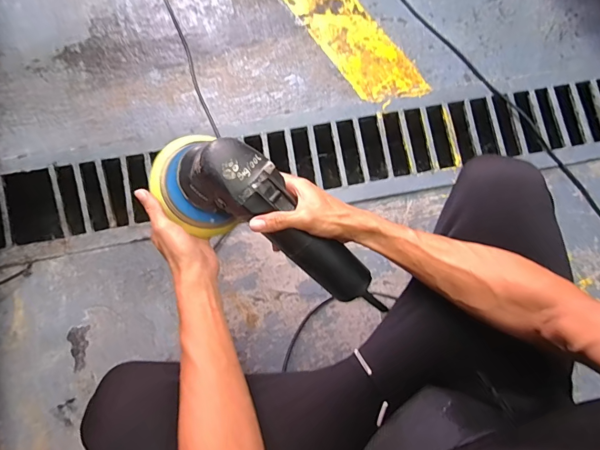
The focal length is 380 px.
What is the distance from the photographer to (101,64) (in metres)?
0.92

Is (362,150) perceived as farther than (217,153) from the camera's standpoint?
Yes

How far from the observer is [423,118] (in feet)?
2.84

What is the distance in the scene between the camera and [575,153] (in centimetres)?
83.7

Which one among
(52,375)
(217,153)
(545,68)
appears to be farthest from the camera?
(545,68)

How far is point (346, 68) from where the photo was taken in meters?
0.89

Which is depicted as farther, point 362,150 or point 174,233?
point 362,150

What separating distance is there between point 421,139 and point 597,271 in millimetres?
473

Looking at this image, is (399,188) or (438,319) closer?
(438,319)

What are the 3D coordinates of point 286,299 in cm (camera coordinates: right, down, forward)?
(-2.7, 15.8, 80.4)

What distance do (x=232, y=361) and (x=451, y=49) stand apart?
851mm

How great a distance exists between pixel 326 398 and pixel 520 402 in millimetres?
234

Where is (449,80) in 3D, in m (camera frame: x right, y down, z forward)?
(0.349, -0.338, 0.867)

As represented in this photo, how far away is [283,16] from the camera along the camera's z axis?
93.1 centimetres

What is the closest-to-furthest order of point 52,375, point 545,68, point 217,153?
point 217,153
point 52,375
point 545,68

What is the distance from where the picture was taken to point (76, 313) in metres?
0.81

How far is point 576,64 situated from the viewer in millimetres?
875

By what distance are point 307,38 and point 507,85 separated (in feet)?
1.59

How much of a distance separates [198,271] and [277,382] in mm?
165

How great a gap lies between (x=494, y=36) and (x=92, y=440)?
1093mm

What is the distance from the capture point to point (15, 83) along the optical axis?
921 millimetres

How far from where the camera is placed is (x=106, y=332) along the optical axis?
0.81 m

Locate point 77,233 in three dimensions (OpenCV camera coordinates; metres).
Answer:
(-0.488, 0.019, 0.860)
